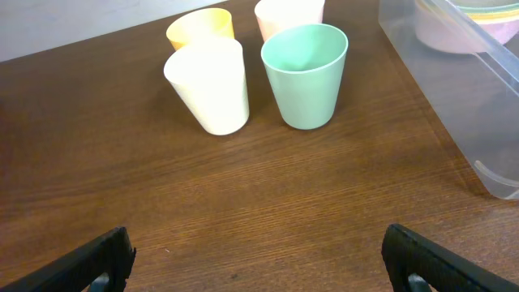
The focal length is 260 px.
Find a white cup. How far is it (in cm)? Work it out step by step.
Position in the image: (204, 68)
Endpoints: (200, 41), (211, 133)
Apparent size = sqrt((211 - 200)**2 + (133 - 41)**2) = 93 px
Physical size ~ 9.6 cm
Distance = focal length * physical size / apparent size = 260 * 9.6 / 93 = 26.8 cm
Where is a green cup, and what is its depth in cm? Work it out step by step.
Position in the image: (303, 53)
Endpoints: (297, 26), (327, 121)
Apparent size = sqrt((327 - 297)**2 + (121 - 26)**2) = 100 px
Physical size ~ 9.8 cm
Distance = focal length * physical size / apparent size = 260 * 9.8 / 100 = 25.5 cm
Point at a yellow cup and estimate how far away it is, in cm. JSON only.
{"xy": [208, 23], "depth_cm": 32.7}
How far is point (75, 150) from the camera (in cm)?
33.5
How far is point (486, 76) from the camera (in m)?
0.179
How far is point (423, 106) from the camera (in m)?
0.274
